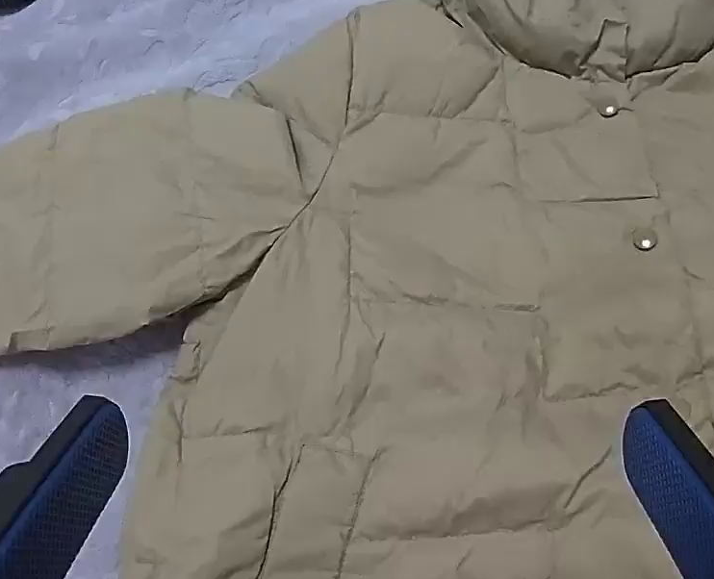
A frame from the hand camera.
pixel x=677, y=460 z distance from camera: 3.2 inches.
camera depth of pixel x=500, y=483: 10.2 inches.
depth at pixel x=395, y=445: 11.1 inches.
